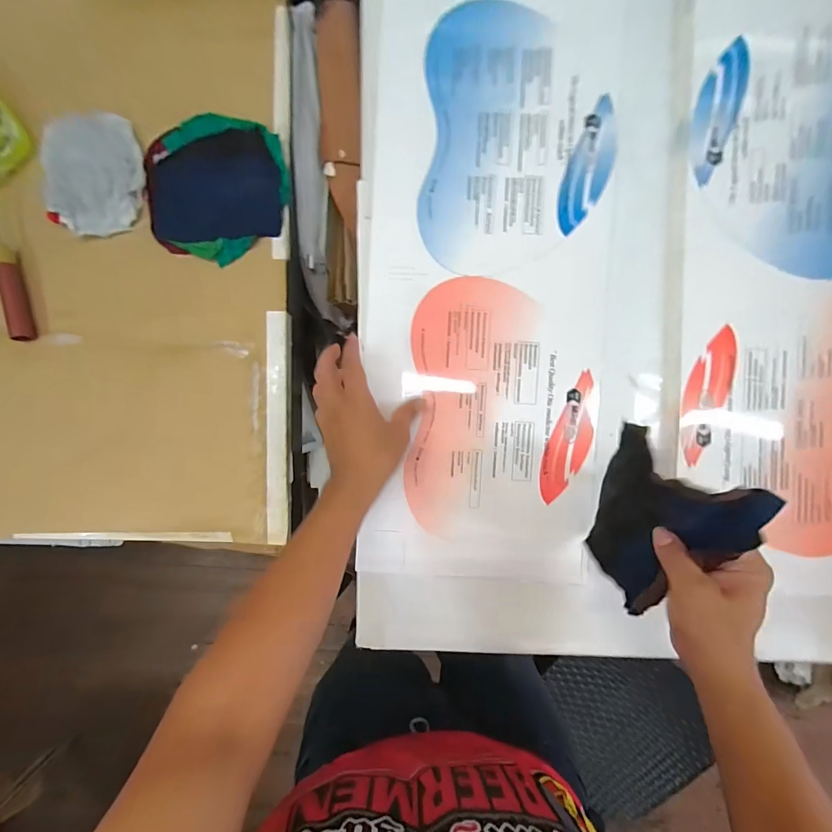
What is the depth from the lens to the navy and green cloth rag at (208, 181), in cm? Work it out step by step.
Edges: (219, 114), (219, 267)
Actual size across the view ≈ 19.8 cm
Size in pixels = 267 − 114 = 153 px
Focal length ≈ 400 px
Distance from the camera = focal length × actual size ÷ size in pixels = 400 × 19.8 ÷ 153 = 51.8 cm
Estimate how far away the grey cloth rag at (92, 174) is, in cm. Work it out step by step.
Edges: (94, 112), (94, 237)
Actual size across the view ≈ 16.2 cm
Size in pixels = 237 − 112 = 125 px
Distance from the camera = focal length × actual size ÷ size in pixels = 400 × 16.2 ÷ 125 = 51.8 cm
